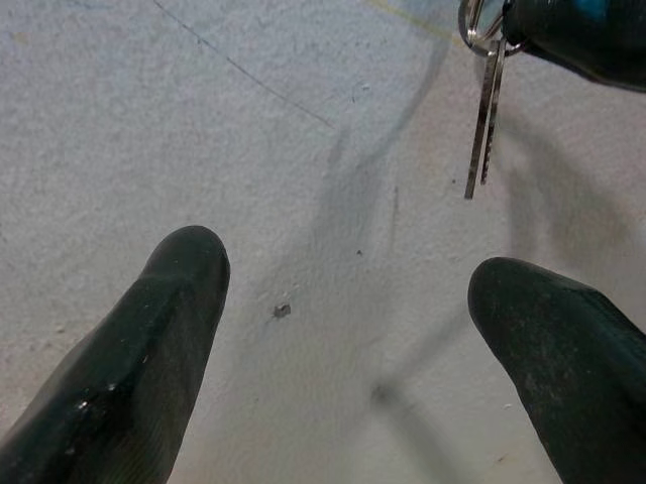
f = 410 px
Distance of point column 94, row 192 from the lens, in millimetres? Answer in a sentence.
In this image, the depth of point column 94, row 192 is roughly 139 mm.
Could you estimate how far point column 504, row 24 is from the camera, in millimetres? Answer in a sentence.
Relative to the camera, point column 504, row 24 sits at a depth of 147 mm.
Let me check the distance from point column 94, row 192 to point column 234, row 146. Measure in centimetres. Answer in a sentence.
The actual distance between point column 94, row 192 and point column 234, row 146 is close to 5.0 cm.
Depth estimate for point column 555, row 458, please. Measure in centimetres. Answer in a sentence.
Point column 555, row 458 is at a depth of 7.3 cm.
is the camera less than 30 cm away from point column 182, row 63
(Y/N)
Y
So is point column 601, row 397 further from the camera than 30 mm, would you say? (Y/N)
Y
